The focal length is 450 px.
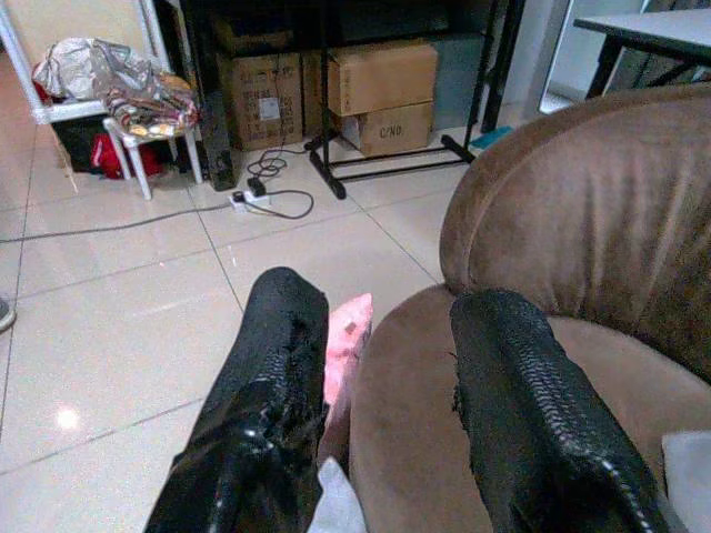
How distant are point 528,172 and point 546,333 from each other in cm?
60.2

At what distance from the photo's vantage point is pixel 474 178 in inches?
26.05

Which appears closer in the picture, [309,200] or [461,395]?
[461,395]

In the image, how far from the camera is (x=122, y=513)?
829 millimetres

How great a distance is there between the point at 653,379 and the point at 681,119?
1.151 feet

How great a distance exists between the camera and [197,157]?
5.431 feet

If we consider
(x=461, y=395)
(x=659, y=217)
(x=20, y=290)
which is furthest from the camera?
(x=20, y=290)

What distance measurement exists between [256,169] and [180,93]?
0.414 m

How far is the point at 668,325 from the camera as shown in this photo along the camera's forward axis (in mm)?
644

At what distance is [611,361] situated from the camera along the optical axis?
63.6 centimetres

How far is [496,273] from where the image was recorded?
67.3 centimetres

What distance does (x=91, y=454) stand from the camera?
2.982ft

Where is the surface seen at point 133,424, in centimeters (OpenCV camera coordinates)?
(-47.7, 34.1, 95.9)

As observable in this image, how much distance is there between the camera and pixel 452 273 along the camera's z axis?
2.349 ft

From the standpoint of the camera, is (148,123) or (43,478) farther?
(148,123)

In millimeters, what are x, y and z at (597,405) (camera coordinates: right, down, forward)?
(33, 20, 63)

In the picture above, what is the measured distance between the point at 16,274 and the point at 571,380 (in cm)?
160.8

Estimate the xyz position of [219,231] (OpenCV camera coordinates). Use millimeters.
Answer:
(-456, -108, 1489)

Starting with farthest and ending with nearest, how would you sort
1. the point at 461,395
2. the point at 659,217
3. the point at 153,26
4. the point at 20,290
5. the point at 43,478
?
1. the point at 153,26
2. the point at 20,290
3. the point at 43,478
4. the point at 659,217
5. the point at 461,395

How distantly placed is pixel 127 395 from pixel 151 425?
10.6 centimetres

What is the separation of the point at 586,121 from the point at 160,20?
1593mm

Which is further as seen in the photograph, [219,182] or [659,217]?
[219,182]

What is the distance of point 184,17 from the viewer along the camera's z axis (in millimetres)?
1334
